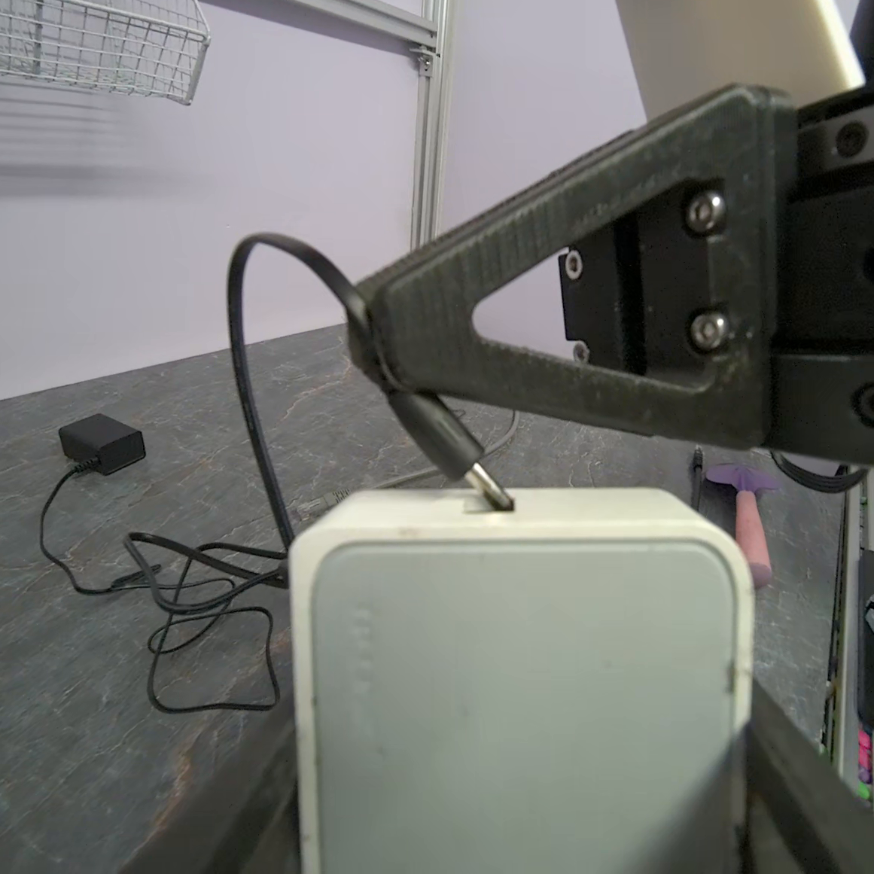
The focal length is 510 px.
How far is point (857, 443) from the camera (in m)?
0.096
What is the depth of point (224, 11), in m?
0.557
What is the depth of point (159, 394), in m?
0.529
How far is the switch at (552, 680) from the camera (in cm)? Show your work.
True span ≈ 6.6 cm
Edges: (293, 680), (752, 680)
Apparent span = 752 − 293 = 459 px
Depth = focal length × true span / apparent span = 510 × 6.6 / 459 = 7.3 cm
